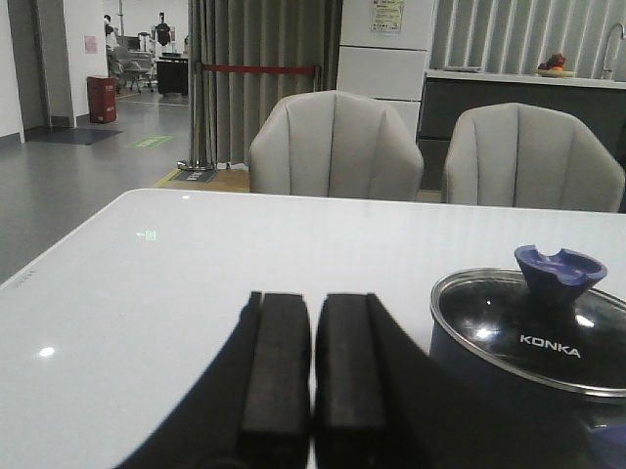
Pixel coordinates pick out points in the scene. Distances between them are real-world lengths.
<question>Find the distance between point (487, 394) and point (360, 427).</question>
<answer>They're about 28.0 cm apart.</answer>
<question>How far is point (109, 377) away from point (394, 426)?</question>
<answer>Straight line: 38.9 cm.</answer>
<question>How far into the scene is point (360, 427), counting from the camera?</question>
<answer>Depth: 7.6 cm.</answer>
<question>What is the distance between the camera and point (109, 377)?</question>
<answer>It's 40.1 cm away.</answer>
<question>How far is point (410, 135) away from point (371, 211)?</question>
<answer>Roughly 49.0 cm.</answer>
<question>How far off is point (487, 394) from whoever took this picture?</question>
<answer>Around 32.0 cm.</answer>
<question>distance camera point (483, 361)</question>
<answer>About 31.5 cm.</answer>
